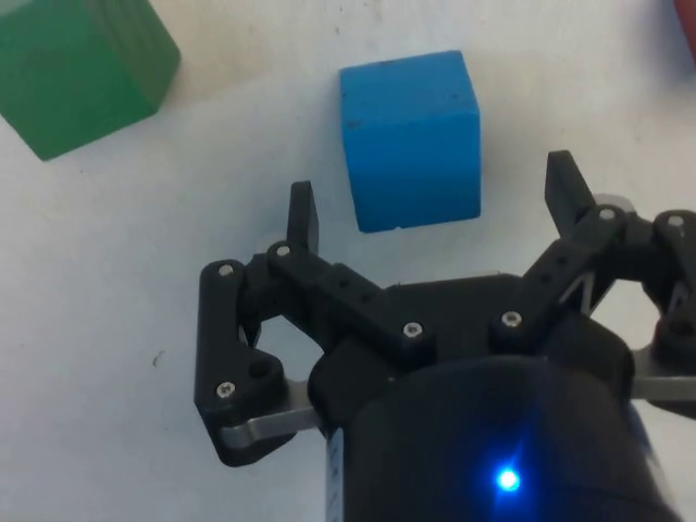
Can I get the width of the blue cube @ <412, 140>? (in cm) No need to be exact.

5

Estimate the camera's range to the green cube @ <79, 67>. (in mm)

217

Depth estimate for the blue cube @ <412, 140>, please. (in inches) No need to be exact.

9

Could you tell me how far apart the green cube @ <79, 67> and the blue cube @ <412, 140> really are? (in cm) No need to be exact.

11

